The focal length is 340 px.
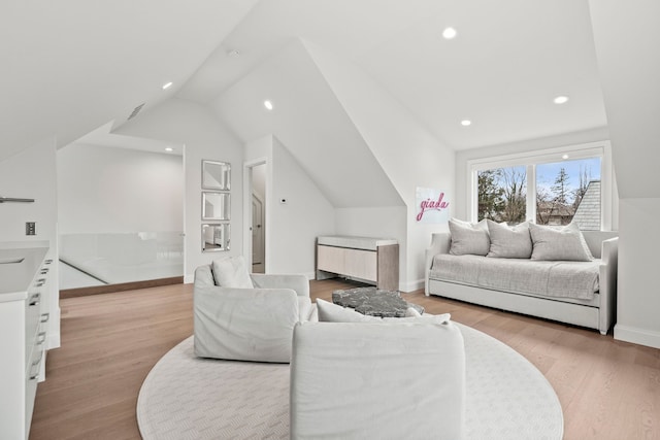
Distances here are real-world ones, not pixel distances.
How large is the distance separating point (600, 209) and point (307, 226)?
395 cm

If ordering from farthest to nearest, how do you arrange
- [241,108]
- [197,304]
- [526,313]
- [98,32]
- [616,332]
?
[241,108]
[526,313]
[616,332]
[197,304]
[98,32]

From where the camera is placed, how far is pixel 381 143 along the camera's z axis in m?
4.25

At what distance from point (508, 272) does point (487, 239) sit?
775 mm

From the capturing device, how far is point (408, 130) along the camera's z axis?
4.52m

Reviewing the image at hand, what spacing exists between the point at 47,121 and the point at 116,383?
6.07 feet

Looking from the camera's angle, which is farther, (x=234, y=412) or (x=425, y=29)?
(x=425, y=29)

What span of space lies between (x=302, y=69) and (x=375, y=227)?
246 cm

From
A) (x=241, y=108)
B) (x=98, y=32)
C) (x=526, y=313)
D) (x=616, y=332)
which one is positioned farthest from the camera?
(x=241, y=108)

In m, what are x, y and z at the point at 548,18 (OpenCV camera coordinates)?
(1.77, -1.64, 2.72)

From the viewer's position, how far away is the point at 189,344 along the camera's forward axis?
2.70 metres

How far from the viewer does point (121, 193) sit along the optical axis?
560 centimetres

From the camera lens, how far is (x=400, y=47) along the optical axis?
11.1 ft

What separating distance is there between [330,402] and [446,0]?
3.02m

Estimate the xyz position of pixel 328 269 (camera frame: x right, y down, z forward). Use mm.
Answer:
(-25, 796, 5391)

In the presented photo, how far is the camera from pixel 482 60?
3295mm

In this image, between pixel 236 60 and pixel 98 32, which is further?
pixel 236 60

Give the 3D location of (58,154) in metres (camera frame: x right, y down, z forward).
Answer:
(-4.12, -1.00, 5.08)

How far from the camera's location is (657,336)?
106 inches

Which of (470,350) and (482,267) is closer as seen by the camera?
(470,350)

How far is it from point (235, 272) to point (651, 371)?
9.91 ft

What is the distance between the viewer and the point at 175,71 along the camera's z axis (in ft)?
10.3

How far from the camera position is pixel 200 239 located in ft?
17.7
